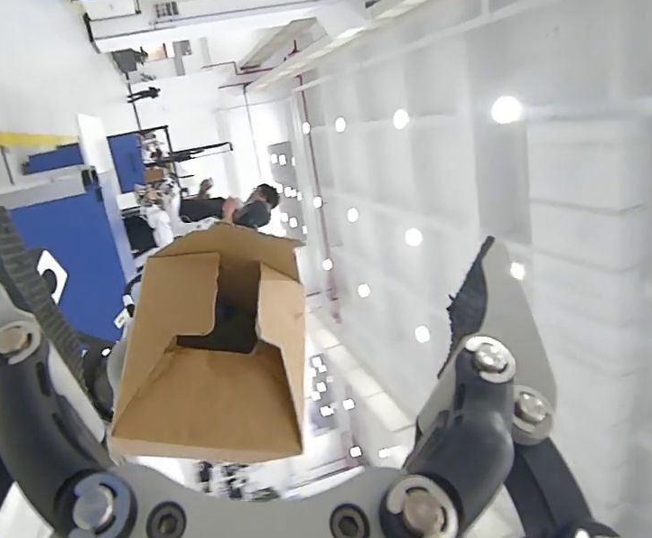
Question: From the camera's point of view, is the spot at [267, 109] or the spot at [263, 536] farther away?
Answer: The spot at [267, 109]

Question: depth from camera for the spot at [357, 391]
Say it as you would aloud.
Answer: Seven hundred twenty-one centimetres

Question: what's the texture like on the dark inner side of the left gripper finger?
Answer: it has a ridged texture.

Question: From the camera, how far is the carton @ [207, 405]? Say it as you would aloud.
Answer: Eighteen centimetres

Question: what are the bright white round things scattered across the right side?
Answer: they're ceiling lights.

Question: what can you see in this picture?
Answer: there's an open cardboard box, gripper fingers, blue panels, ceiling lights and a few people in the background.

